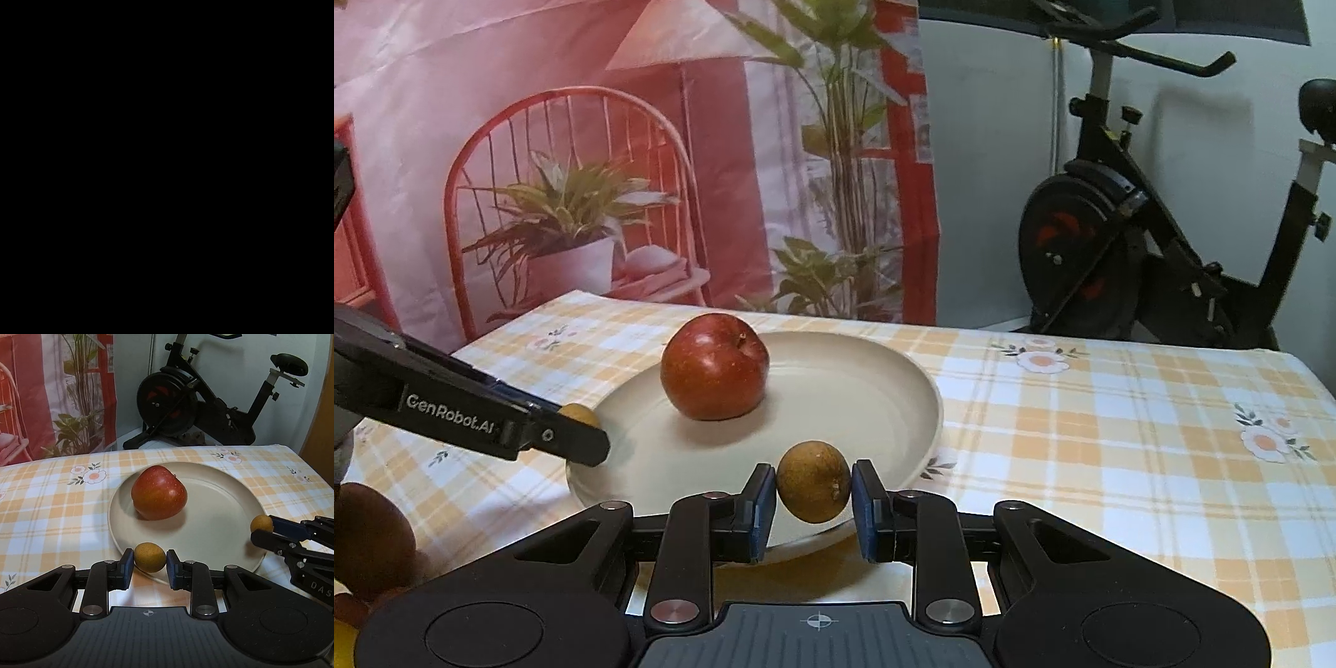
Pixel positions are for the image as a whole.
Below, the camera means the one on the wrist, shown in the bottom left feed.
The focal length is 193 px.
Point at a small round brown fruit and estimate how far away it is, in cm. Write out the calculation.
Position in the image: (150, 556)
Edges: (149, 542), (149, 572)
Span in the image = 572 - 542 = 30 px
Real span ≈ 2.4 cm
Distance = focal length * real span / span in the image = 193 * 2.4 / 30 = 15.4 cm
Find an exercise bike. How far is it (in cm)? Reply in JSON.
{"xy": [204, 403], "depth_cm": 100.4}
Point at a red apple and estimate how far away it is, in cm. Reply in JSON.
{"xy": [159, 492], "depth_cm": 20.2}
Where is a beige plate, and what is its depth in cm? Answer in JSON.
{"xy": [217, 519], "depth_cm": 24.0}
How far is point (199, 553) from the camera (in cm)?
20.7
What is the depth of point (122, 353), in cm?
98.7
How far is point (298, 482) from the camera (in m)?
0.316
